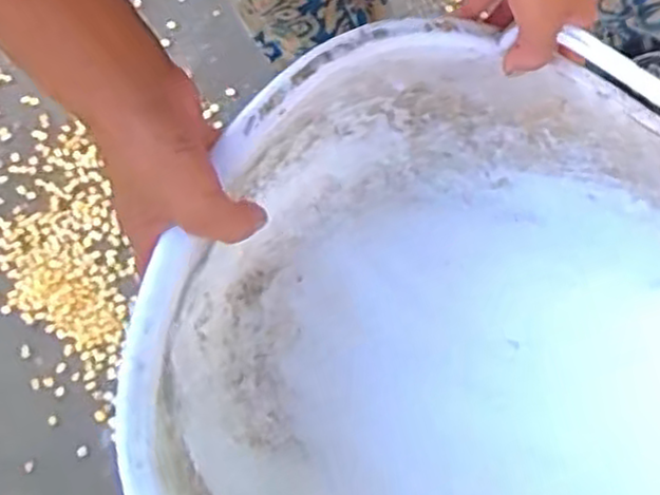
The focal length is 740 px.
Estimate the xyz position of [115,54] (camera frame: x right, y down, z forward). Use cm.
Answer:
(-9.0, -8.6, 35.5)

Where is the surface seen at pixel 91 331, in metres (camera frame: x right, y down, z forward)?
(-0.228, 0.084, 0.828)

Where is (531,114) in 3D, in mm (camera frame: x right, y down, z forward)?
(145, -96, 512)

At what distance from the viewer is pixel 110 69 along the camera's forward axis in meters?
0.353

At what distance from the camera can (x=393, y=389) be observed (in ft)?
1.880

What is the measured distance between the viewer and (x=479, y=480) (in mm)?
537

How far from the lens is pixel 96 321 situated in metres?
0.832

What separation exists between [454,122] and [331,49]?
146 mm

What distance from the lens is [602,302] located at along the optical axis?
0.540 metres

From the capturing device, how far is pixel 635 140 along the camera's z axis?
1.571ft

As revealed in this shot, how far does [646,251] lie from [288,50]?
35.1 centimetres

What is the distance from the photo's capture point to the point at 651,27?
0.626m

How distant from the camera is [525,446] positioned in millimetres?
536

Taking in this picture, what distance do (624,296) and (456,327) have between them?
13.3 cm

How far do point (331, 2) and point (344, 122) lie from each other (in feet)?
0.469

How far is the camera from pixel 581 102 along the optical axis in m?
0.475

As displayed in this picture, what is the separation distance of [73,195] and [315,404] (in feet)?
1.459

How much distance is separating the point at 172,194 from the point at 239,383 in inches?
8.68
